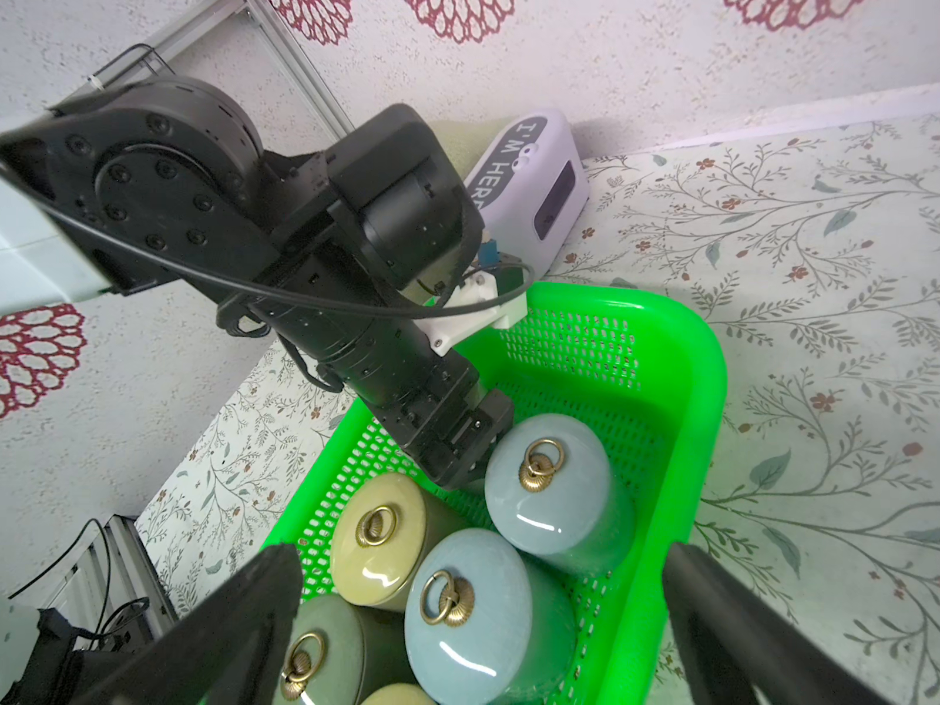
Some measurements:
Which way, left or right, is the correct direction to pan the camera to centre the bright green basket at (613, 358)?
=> right
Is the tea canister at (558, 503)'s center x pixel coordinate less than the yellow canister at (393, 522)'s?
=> no
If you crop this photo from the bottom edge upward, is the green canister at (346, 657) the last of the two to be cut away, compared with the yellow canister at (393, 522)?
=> no
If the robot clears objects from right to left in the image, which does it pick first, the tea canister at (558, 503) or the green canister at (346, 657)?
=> the tea canister
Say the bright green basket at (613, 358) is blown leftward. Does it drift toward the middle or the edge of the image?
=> the middle
